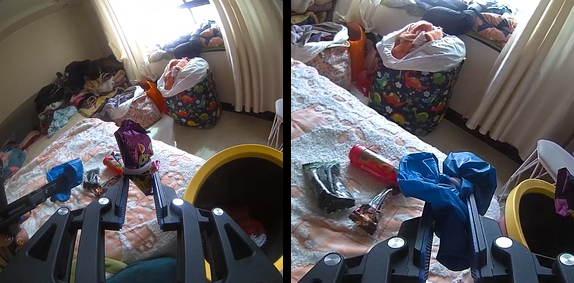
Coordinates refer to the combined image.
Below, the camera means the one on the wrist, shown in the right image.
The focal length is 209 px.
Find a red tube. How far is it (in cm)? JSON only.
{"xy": [371, 162], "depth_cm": 26.1}
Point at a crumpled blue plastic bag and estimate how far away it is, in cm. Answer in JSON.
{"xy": [447, 186], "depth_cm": 10.7}
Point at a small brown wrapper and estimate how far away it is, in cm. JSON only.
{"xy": [369, 213], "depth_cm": 21.6}
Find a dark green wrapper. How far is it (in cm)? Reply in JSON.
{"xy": [327, 184], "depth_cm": 20.8}
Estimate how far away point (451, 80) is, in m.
1.158
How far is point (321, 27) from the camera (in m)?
1.034
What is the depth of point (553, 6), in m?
0.875
